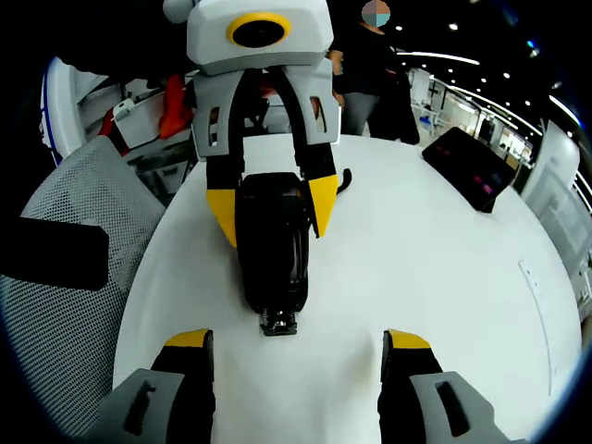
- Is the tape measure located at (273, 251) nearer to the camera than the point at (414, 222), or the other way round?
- The tape measure located at (273, 251).
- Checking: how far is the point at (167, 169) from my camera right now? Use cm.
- 114.4 centimetres.
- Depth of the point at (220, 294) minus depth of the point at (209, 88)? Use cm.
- 6.4 centimetres.
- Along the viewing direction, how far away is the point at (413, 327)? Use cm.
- 13.6 centimetres.
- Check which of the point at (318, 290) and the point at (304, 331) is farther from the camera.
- The point at (318, 290).
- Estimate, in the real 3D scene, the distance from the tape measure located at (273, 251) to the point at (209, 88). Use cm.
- 11.9 centimetres.
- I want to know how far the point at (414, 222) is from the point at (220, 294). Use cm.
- 24.3 centimetres.
